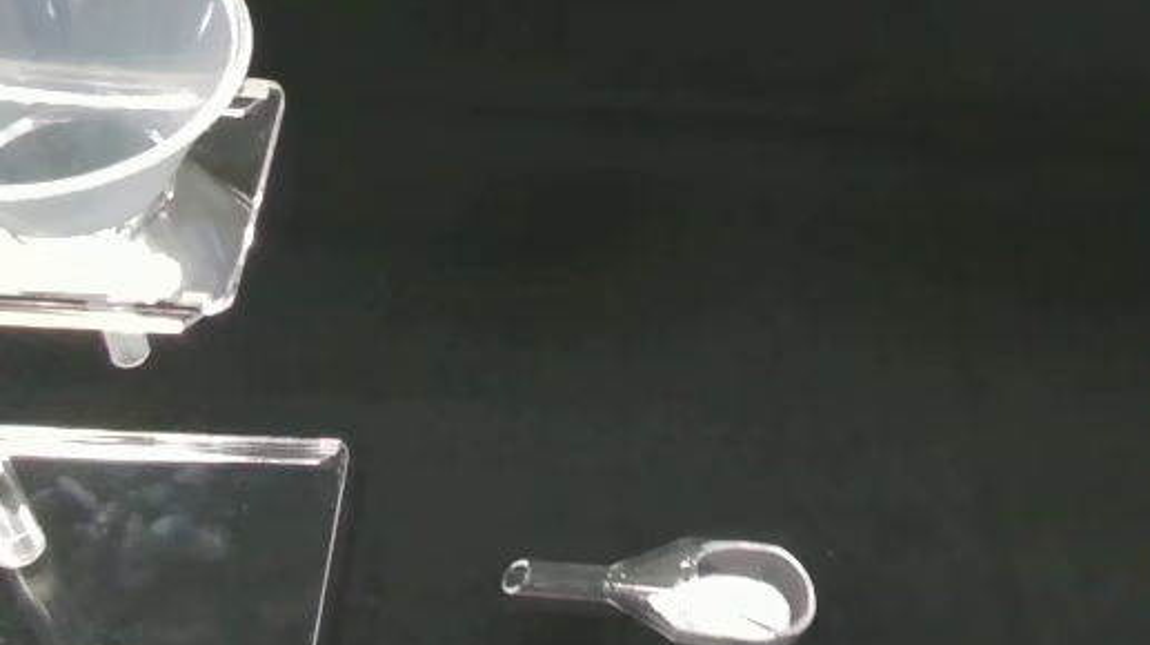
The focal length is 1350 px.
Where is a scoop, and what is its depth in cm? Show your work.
Pixel: (692, 594)
Endpoints: (501, 581), (814, 600)
Size in pixels = √((814 − 501)² + (600 − 581)²) = 314 px
Actual size ≈ 10.8 cm
Distance from the camera = focal length × actual size / size in pixels = 1350 × 10.8 / 314 = 46.4 cm
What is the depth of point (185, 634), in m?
0.44
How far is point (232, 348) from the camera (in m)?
0.52
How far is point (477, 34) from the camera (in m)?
0.66
